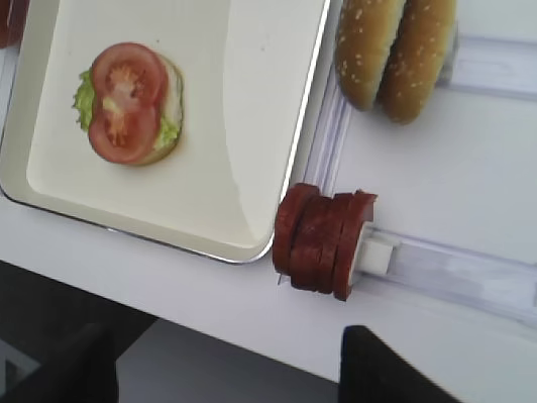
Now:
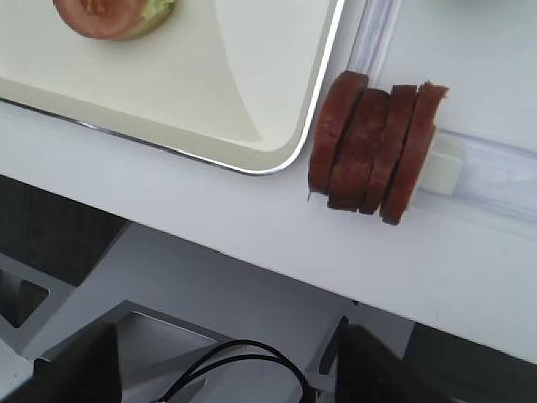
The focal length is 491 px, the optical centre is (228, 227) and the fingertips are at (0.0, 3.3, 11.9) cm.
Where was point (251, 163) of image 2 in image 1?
[235, 256]
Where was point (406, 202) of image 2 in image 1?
[347, 277]
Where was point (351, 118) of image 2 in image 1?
[302, 215]
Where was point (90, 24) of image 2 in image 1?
[114, 153]
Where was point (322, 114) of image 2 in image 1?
[279, 210]
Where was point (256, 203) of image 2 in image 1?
[240, 290]
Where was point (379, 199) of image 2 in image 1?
[329, 278]
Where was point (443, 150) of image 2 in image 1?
[377, 241]
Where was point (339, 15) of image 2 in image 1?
[295, 146]
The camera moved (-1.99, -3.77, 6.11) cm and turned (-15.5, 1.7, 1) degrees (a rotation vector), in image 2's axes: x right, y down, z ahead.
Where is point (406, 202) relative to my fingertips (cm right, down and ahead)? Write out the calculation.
Same point in image 1: (347, 277)
Lens distortion: small
Corrected for the turn = (347, 277) rotated by (15.5, -1.7, -1) degrees = (332, 141)
Disparity in x = 332 - 406 = -74 px
Pixels from centre = 332 - 228 = 104 px
Depth = (focal length * move right - pixels from centre * move ahead) / disparity = (491 * (-1.99) - 104 * 6.11) / (-74) = (-977.09 - 635.44) / (-74) = -1612.53 / (-74) = 21.8 cm
Right of the camera = (x - centre x) * depth / focal length = (406 - 228) * 21.8 / 491 = 7.9 cm
Down from the camera = (y - centre y) * depth / focal length = (202 - 227) * 21.8 / 491 = -1.1 cm
Offset = (right, down, depth) - fingertips = (7.9, -1.1, 21.8) - (0.0, 3.3, 11.9) = (7.9, -4.4, 9.9) cm
If I closed now, would that point be between the fingertips? no
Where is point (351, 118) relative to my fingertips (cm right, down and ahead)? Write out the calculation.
Same point in image 1: (302, 215)
Lens distortion: small
Corrected for the turn = (302, 215) rotated by (15.5, -1.7, -1) degrees = (289, 77)
Disparity in x = 289 - 351 = -62 px
Pixels from centre = 289 - 228 = 61 px
Depth = (focal length * move right - pixels from centre * move ahead) / disparity = (491 * (-1.99) - 61 * 6.11) / (-62) = (-977.09 - 372.71) / (-62) = -1349.8 / (-62) = 21.8 cm
Right of the camera = (x - centre x) * depth / focal length = (351 - 228) * 21.8 / 491 = 5.5 cm
Down from the camera = (y - centre y) * depth / focal length = (118 - 227) * 21.8 / 491 = -4.8 cm
Offset = (right, down, depth) - fingertips = (5.5, -4.8, 21.8) - (0.0, 3.3, 11.9) = (5.5, -8.1, 9.9) cm
If I closed now, would that point be between the fingertips? no
